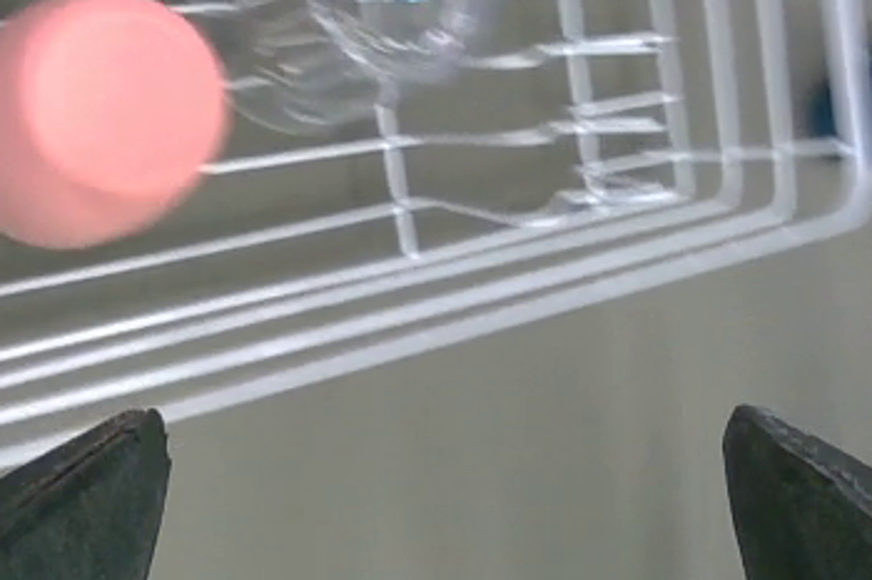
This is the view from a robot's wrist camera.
**Question:** If this photo were mirrored horizontally, on which side of the plain pink tumbler at (83, 118) would the gripper appear, left or right? Return JSON.
**Answer:** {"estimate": "left"}

**Question:** Between saying the plain pink tumbler at (83, 118) is on the photo's right and saying it is on the photo's left, which is the mistake, the first or the second? Return JSON.
**Answer:** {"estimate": "the first"}

